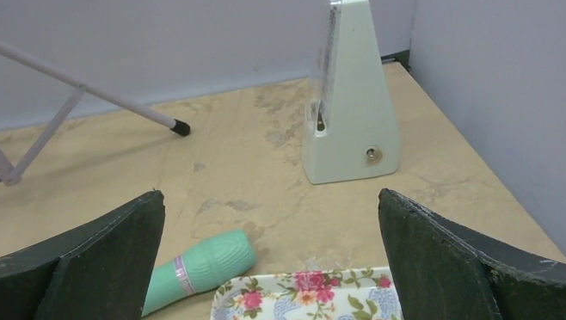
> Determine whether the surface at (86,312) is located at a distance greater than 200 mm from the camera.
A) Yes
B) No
B) No
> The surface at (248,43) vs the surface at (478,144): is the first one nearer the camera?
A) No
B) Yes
A) No
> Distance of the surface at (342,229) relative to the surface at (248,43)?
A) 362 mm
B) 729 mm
A) 362 mm
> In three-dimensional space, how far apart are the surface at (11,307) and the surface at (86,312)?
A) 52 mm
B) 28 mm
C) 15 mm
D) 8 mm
B) 28 mm
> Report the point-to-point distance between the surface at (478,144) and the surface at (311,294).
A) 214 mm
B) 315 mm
B) 315 mm
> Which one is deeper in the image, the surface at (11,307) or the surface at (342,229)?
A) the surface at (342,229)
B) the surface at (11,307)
A) the surface at (342,229)
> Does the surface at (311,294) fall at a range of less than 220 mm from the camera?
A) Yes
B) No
B) No
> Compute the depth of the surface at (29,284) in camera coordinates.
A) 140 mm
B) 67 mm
B) 67 mm
